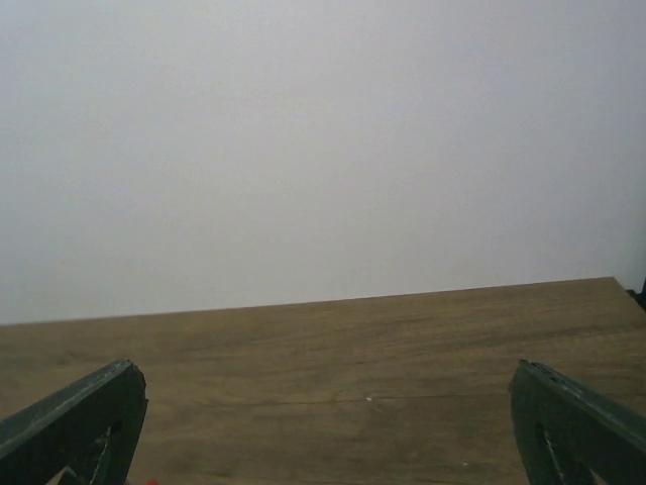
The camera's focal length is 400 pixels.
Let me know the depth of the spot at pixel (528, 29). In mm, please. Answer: 367 mm
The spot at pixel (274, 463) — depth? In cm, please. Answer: 35.4 cm
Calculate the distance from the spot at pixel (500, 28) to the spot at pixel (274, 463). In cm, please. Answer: 45.4 cm
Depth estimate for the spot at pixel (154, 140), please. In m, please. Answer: 0.464 m
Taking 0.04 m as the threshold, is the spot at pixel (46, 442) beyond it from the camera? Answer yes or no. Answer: yes
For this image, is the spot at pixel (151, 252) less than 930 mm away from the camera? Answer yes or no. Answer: yes
